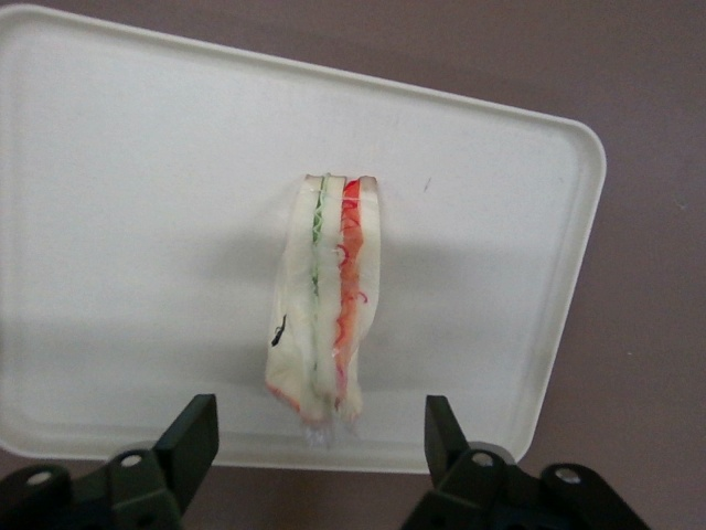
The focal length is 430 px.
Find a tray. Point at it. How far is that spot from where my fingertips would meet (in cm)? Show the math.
Where the fingertips would meet: pixel (324, 407), depth ≈ 16.3 cm
Tray: pixel (160, 151), depth ≈ 24.9 cm
Forward = object depth − fingertip depth = 24.9 − 16.3 = 8.6 cm
Right of the fingertips ≈ -10.2 cm
Down from the fingertips ≈ -12.2 cm
Distance = √(forward² + right² + down²) = √(8.6² + (-10.2)² + (-12.2)²) = 18.1 cm
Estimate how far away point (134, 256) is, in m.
0.261
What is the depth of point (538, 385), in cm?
31.4
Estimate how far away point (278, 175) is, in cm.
26.1
